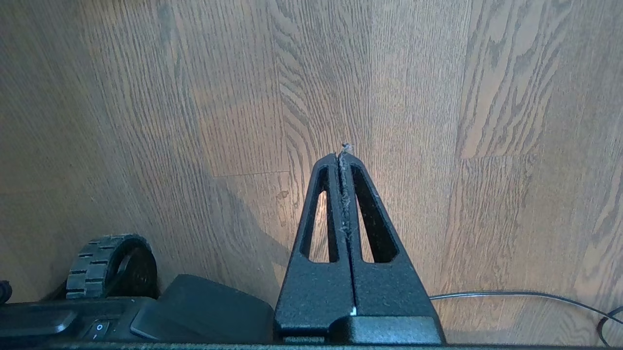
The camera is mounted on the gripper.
> Work out how far the spot at pixel 103,215 is from the camera's viewpoint. Report lengths in inches. No need to be exact.
About 20 in
> What depth would a depth sensor at the camera report for the spot at pixel 317,71? Report lengths in inches. No need to be exact.
About 17 in
> How far would I have to move to get from the spot at pixel 317,71 to the spot at pixel 453,238 in a straight line? Report lengths in inches. No need to be exact.
About 14 in
> Calculate the distance from the spot at pixel 175,134 to the spot at pixel 103,215. Report lengths in inches. No need to be exact.
About 8 in
> Of the two, the spot at pixel 289,232 and the spot at pixel 264,93, which one is farther back?
The spot at pixel 289,232
